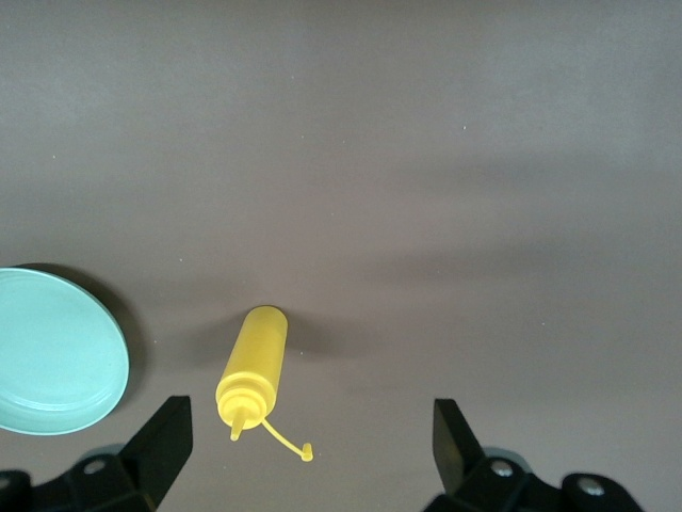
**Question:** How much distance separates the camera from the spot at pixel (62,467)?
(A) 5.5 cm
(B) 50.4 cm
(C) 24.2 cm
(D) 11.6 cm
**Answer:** (B) 50.4 cm

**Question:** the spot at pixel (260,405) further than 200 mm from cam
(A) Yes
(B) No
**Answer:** (A) Yes

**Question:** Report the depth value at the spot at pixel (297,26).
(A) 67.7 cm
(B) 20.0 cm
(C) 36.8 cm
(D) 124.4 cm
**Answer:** (C) 36.8 cm

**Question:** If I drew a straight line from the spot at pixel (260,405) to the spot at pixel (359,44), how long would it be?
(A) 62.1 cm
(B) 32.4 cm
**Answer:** (B) 32.4 cm

